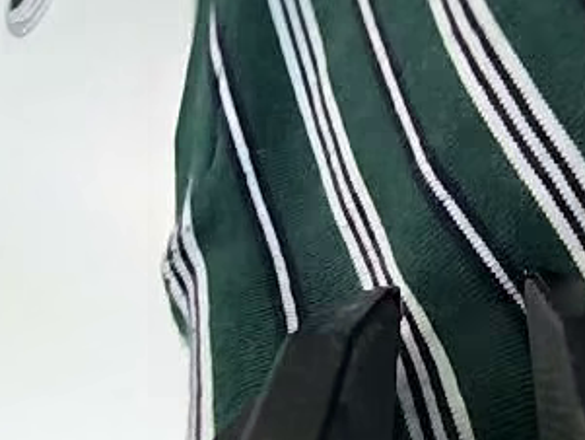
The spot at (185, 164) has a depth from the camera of 169 millimeters.
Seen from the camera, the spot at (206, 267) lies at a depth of 148 millimeters.
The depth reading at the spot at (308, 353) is 73 millimeters.
